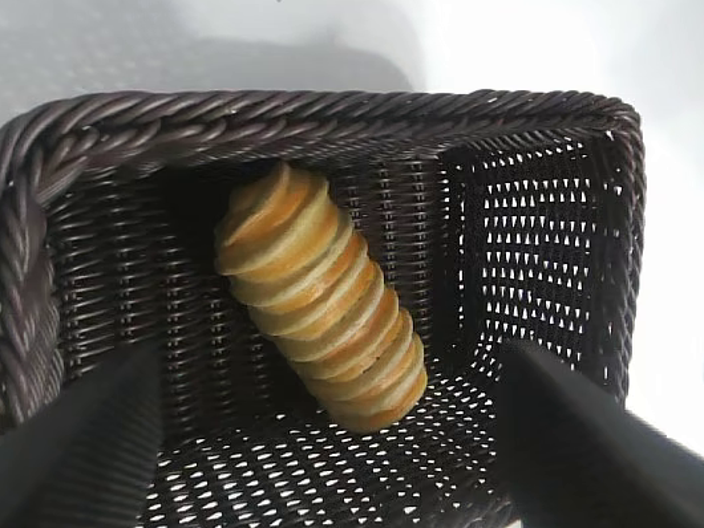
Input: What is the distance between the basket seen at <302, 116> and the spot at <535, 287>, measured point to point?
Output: 17.4 centimeters
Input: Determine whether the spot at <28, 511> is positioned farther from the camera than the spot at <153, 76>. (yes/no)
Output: no
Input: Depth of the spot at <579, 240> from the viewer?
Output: 31.6 centimeters
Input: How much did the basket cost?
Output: Can't tell from the photo
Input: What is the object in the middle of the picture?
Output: A ridged, golden-brown pastry
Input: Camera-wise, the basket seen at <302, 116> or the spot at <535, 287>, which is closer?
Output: the basket seen at <302, 116>
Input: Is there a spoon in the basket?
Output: No, there is no spoon in the basket.
